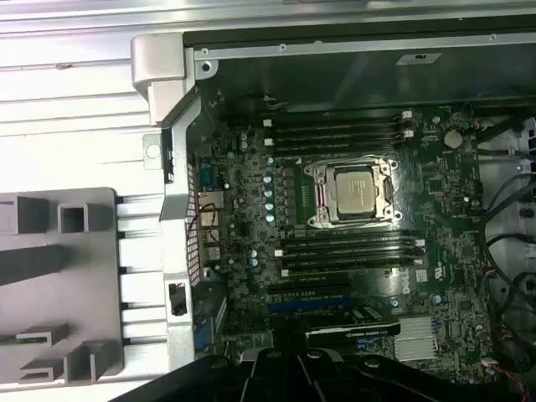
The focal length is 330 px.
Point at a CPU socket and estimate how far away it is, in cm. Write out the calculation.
Pixel: (353, 188)
Edges: (315, 195), (392, 190)
Span in the image = √((392 − 315)² + (195 − 190)²) = 77 px
True span ≈ 8.3 cm
Distance = focal length × true span / span in the image = 330 × 8.3 / 77 = 35.6 cm
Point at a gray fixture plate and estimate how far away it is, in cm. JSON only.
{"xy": [79, 296], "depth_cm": 36.2}
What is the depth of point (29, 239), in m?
0.362
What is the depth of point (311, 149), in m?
0.359
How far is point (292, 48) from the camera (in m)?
0.212
